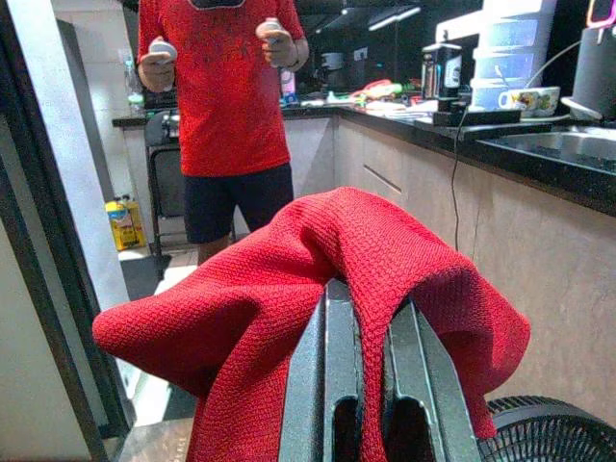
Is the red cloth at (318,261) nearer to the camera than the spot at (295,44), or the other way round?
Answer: The red cloth at (318,261).
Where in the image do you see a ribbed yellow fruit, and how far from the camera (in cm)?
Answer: Not in the image.
